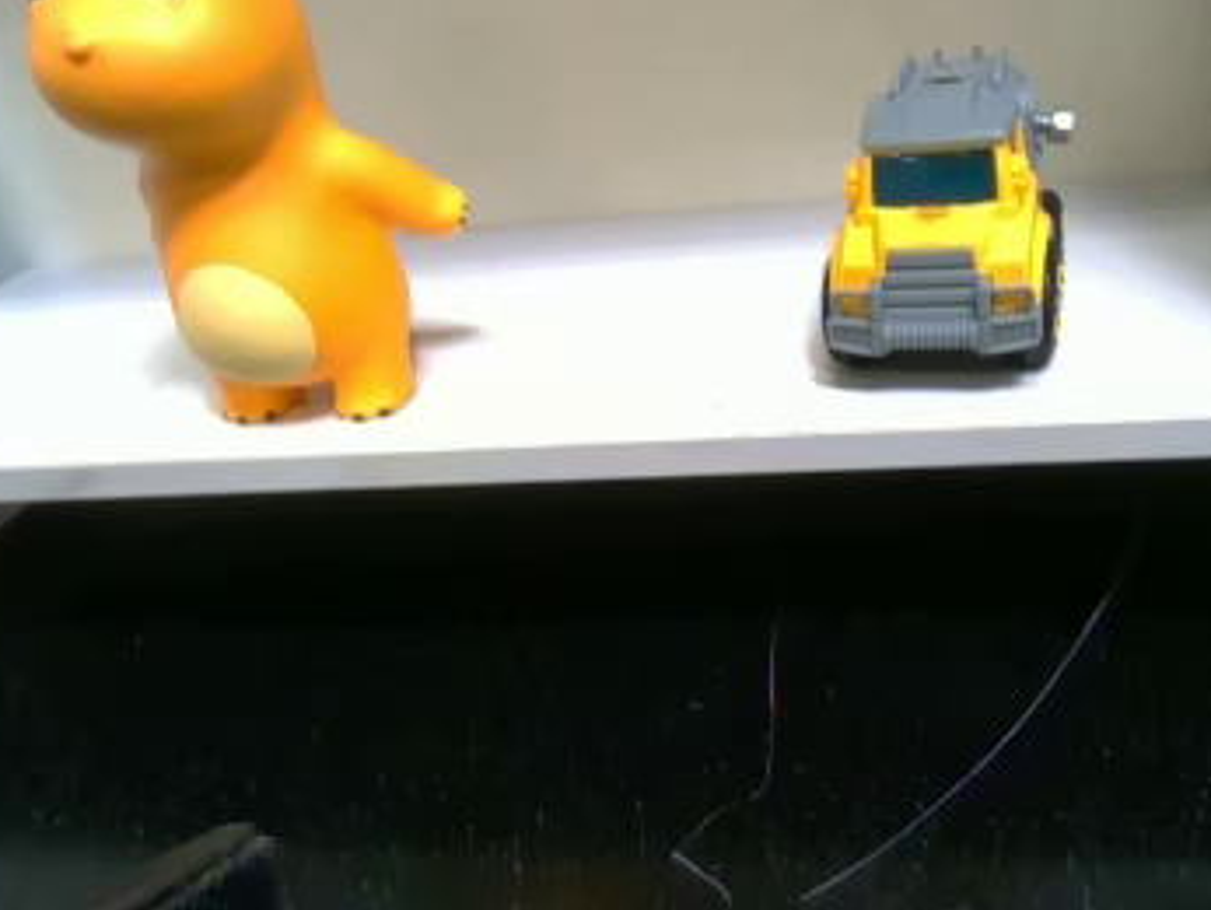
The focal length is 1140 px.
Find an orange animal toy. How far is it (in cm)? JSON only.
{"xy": [169, 50], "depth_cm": 27.1}
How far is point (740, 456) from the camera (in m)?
0.304
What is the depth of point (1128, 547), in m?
0.407
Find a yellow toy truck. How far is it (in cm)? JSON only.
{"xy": [946, 243], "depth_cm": 28.4}
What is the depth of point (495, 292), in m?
0.415
